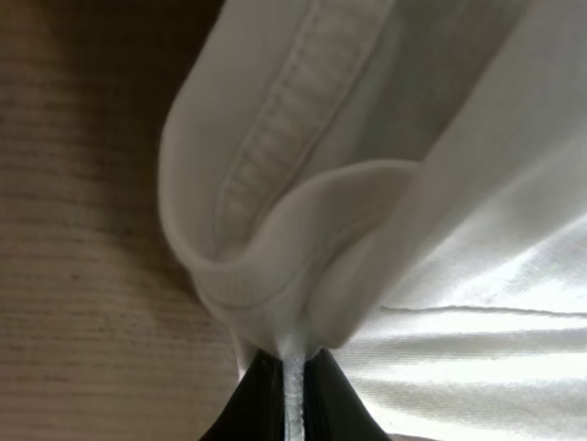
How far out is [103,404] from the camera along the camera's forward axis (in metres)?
0.106

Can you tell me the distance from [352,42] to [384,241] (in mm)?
39

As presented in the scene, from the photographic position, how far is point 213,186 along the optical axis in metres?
0.076

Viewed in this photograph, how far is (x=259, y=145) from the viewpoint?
0.072 meters

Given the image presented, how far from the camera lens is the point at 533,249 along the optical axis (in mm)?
83

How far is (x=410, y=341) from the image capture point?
3.80 inches

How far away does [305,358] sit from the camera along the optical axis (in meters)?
0.090

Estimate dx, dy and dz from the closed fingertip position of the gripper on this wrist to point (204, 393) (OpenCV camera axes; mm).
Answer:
(-22, 11, 8)

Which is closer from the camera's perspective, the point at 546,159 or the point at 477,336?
the point at 546,159

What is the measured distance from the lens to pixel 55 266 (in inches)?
3.30

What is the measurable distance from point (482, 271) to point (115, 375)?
0.092 m

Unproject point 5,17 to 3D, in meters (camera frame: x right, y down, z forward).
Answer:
(-0.045, -0.031, 0.061)

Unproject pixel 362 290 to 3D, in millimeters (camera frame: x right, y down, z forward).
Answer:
(15, 15, 87)

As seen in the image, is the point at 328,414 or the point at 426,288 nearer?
the point at 328,414

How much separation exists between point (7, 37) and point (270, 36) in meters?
0.042

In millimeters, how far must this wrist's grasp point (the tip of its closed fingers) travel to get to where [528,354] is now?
60

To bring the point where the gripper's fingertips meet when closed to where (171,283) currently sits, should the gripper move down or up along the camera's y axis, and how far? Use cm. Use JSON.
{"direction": "up", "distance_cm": 2.0}

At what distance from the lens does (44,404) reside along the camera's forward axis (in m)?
0.106

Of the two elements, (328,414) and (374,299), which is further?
(374,299)

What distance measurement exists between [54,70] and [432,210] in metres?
0.071

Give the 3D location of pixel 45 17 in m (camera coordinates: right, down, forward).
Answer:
(-0.038, -0.031, 0.061)

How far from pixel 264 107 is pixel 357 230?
1.21 inches

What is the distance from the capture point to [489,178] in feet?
0.244

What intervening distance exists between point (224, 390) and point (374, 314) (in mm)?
45

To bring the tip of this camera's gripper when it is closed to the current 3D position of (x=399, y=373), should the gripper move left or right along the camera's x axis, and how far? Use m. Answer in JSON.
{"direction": "right", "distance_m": 0.028}
